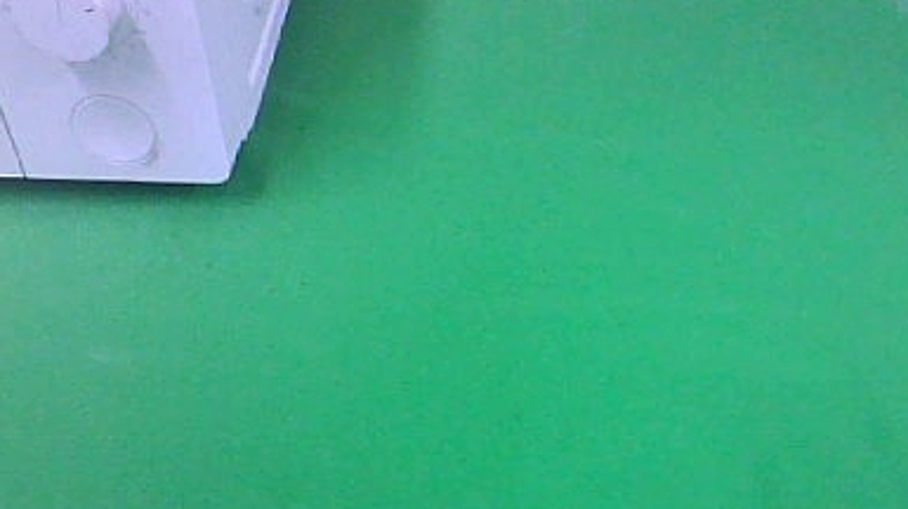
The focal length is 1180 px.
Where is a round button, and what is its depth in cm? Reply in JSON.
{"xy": [112, 126], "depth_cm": 50.0}
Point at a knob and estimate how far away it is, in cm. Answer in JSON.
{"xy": [69, 8], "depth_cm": 44.1}
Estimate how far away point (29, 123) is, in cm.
50.2
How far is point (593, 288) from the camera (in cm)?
50.9
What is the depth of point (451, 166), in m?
0.560
